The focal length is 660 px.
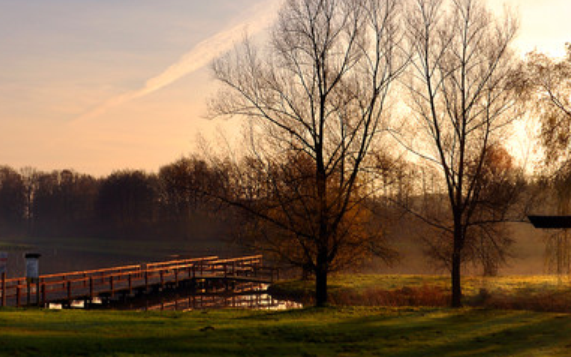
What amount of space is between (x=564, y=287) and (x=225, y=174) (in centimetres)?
2067

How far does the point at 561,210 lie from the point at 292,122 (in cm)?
1258

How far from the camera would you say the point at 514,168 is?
34034 millimetres

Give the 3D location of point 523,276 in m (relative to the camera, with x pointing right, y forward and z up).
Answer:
(18.38, 50.25, -7.58)

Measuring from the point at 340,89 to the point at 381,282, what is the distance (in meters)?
18.6

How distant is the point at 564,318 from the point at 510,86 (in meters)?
10.9

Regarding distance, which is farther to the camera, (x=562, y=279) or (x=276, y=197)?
(x=562, y=279)

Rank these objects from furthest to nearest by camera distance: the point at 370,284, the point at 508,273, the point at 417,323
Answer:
1. the point at 508,273
2. the point at 370,284
3. the point at 417,323

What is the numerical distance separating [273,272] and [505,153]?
25.3m

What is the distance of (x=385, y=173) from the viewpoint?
2967cm

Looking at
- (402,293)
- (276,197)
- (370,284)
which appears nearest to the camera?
(276,197)

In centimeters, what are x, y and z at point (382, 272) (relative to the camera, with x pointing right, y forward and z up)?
(936, 6270, -902)

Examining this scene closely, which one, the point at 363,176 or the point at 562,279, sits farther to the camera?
the point at 562,279

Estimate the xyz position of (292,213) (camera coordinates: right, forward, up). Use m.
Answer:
(0.35, 29.92, -1.62)

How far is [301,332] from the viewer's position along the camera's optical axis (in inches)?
803

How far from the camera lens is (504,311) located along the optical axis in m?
27.7

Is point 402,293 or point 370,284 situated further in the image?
point 370,284

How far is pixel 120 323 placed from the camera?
20387 millimetres

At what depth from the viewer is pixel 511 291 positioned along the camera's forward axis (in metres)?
36.9

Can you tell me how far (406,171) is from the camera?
103ft

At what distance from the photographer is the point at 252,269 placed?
169 feet

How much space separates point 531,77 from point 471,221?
7.16m

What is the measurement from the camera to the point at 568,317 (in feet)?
85.8
